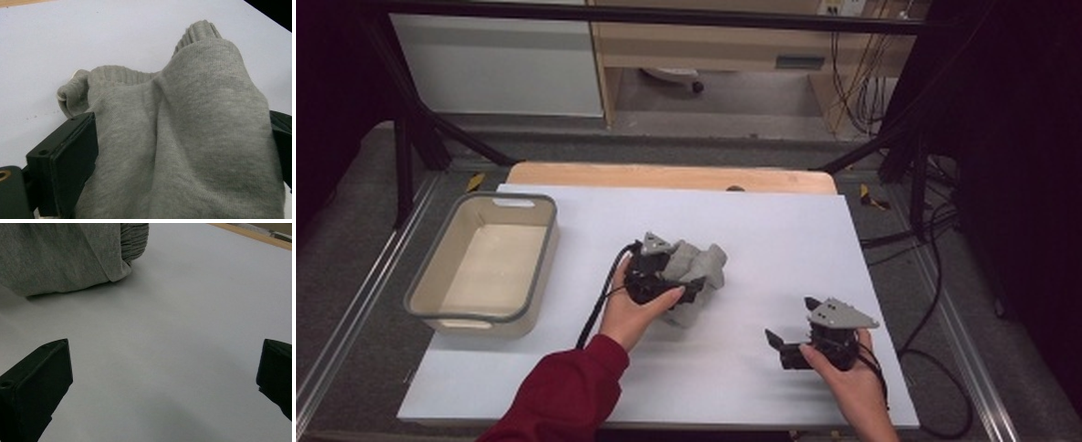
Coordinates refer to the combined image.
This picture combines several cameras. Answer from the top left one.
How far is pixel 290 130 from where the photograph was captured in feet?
0.235

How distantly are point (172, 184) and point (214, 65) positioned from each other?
0.050 meters

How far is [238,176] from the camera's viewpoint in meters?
0.066

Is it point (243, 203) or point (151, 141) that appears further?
point (151, 141)

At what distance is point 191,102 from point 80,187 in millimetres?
55

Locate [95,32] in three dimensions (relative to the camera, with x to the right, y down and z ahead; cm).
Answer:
(-6.3, -9.7, 25.1)

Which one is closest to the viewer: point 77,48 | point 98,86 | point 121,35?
point 98,86

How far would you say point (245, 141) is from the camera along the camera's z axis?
68 millimetres

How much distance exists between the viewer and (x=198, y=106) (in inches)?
3.08

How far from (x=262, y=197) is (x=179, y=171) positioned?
2.9 cm

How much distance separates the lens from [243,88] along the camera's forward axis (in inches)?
2.98

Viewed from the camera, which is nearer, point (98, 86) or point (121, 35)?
point (98, 86)

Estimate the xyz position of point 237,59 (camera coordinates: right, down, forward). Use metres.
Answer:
(0.040, -0.022, 0.083)

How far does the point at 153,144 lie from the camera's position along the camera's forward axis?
0.299 feet

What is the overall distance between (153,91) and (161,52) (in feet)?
0.534

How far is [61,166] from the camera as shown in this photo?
6.6 cm

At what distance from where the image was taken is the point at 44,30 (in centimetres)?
23.8
